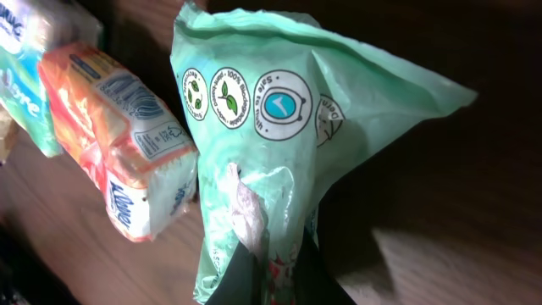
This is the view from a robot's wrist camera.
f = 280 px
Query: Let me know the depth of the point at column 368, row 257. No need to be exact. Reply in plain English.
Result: About 96 mm from the camera.
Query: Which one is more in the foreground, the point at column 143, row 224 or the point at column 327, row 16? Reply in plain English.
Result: The point at column 327, row 16, I think.
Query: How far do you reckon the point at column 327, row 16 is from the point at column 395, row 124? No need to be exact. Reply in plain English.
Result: About 36 mm, straight-line.
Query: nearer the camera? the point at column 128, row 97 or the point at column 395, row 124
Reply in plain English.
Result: The point at column 395, row 124 is the nearer one.
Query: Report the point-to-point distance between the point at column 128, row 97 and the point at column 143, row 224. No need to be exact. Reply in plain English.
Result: Approximately 45 mm.
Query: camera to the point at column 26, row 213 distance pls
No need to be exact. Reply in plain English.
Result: Its depth is about 288 mm.
